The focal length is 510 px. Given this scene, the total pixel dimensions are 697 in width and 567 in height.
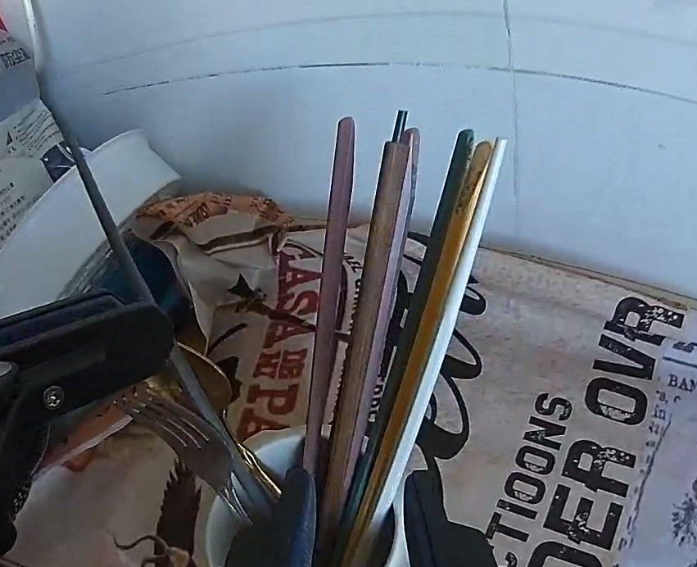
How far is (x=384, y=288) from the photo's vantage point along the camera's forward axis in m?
0.164

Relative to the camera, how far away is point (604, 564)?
20.9 cm

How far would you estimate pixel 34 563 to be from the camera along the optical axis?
0.275 metres

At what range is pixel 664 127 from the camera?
0.205m

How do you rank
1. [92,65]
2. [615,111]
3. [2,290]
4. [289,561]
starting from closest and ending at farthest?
[289,561]
[615,111]
[2,290]
[92,65]

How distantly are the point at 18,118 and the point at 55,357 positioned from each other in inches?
12.92

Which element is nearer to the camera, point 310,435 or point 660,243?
point 310,435

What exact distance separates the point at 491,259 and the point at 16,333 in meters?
0.244

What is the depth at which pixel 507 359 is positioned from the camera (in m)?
0.311

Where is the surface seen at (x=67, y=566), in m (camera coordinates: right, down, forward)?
(-0.198, 0.187, 0.270)

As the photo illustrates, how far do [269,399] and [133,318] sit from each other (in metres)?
0.232

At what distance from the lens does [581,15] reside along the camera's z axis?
18.9 centimetres

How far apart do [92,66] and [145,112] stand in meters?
0.065

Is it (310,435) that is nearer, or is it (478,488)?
(310,435)

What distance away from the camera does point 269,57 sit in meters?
0.287

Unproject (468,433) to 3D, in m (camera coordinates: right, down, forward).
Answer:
(0.071, 0.087, 0.283)

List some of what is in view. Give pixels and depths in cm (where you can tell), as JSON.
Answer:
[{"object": "grey stick", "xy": [114, 230]}, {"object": "fork", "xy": [178, 424], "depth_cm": 18.0}]

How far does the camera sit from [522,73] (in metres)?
0.226
